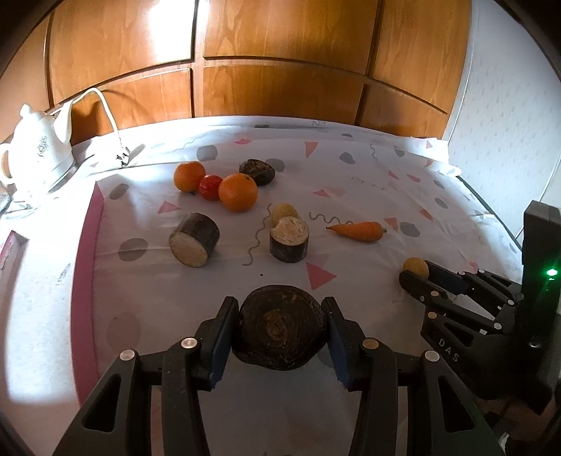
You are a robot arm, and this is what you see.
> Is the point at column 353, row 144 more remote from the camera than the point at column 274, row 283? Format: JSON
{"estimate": true}
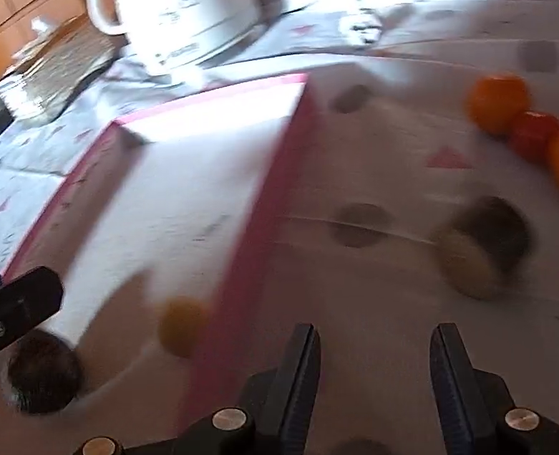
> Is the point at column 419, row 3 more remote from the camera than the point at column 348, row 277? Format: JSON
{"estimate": true}
